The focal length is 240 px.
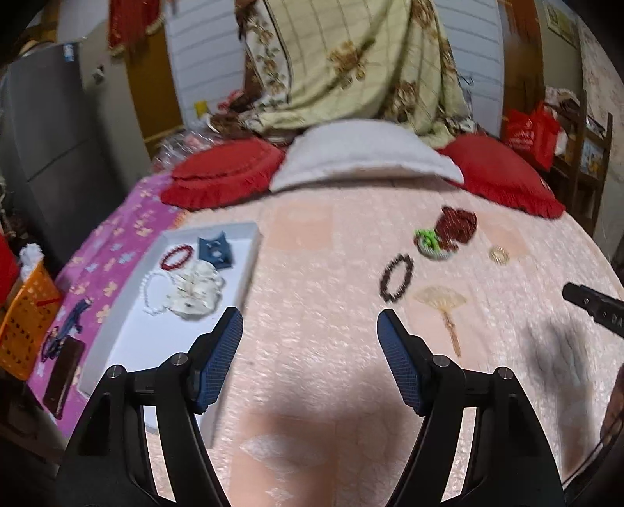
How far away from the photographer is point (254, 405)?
0.202 m

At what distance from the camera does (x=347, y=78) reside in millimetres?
772

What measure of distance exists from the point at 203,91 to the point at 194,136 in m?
0.353

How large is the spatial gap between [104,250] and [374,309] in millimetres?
643

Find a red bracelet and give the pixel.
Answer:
(177, 256)

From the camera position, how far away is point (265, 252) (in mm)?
376

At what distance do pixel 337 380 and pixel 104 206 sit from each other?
1.656 m

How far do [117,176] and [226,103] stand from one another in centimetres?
102.4

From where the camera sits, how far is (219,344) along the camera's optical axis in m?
0.085

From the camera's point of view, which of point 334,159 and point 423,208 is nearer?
point 423,208

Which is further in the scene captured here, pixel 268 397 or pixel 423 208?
pixel 423 208

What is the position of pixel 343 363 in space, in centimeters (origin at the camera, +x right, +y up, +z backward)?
(3.7, -11.3, -23.0)

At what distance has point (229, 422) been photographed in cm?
18.7

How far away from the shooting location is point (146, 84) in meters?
0.865

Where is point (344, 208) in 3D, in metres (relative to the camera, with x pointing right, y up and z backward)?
(0.070, 0.088, -0.448)

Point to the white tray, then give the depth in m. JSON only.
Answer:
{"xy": [249, 269], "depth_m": 0.338}

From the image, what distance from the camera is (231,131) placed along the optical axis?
0.825m

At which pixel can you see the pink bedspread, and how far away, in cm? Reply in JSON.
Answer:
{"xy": [332, 273], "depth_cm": 32.8}

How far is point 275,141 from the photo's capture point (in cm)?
84.1
